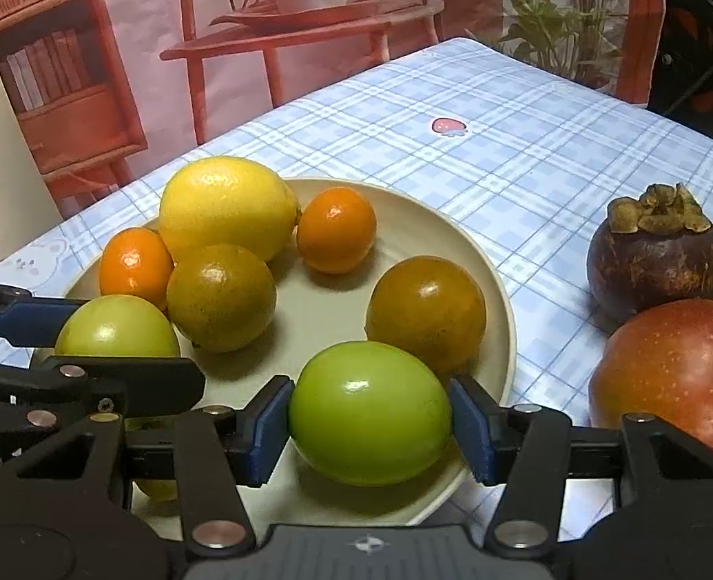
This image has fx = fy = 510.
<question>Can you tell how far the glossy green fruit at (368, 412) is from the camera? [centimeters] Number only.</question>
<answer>12.6</answer>
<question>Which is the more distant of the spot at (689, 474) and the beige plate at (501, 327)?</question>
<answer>beige plate at (501, 327)</answer>
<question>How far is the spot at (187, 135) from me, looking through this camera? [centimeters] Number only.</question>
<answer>82.2</answer>
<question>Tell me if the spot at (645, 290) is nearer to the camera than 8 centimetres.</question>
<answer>No</answer>
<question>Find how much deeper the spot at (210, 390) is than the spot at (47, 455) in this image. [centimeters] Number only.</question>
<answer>13.1</answer>
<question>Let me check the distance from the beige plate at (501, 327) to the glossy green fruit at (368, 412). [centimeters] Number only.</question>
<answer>7.3</answer>
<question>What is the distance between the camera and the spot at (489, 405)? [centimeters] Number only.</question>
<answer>11.3</answer>
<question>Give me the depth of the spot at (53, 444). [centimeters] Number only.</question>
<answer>7.5</answer>
